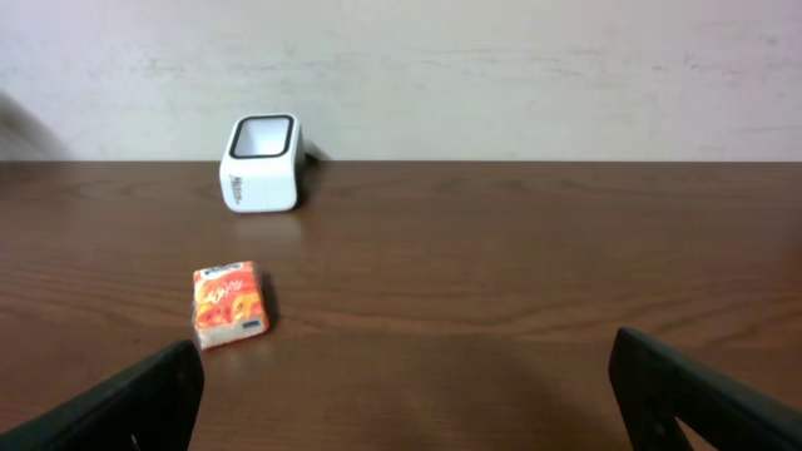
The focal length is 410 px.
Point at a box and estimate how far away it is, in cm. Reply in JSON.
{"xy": [228, 301], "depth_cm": 31.6}
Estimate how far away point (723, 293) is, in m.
0.345
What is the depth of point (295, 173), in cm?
47.3
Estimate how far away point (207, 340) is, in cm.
30.4
